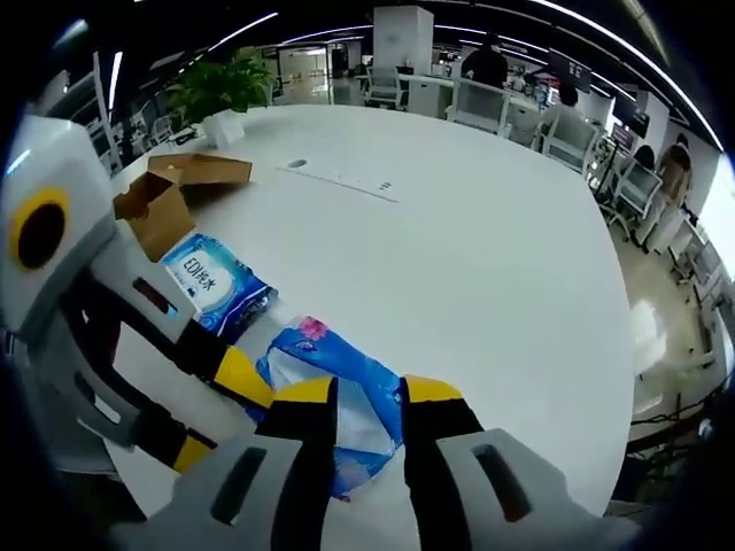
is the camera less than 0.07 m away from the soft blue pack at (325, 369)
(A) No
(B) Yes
A

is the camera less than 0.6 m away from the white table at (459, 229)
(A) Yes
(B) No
A

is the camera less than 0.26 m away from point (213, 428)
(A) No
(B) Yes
B

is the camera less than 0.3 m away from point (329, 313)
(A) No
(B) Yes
B

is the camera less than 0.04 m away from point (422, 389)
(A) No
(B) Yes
A

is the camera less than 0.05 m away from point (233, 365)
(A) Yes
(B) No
B

